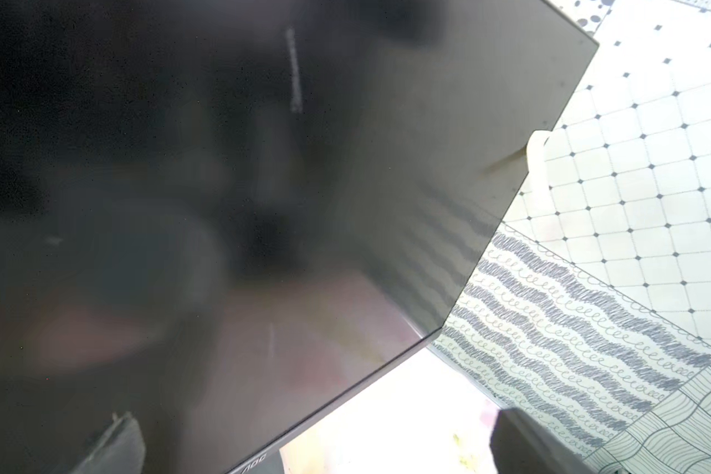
Measured sideways from the fingers, the position of the black monitor at (164,128) is 4.9cm left.
Along the gripper's pointing direction, the black monitor at (164,128) lies ahead of the fingertips by 5.6cm.
For pointing at the black monitor at (164,128), the required shift in the wrist image is up.
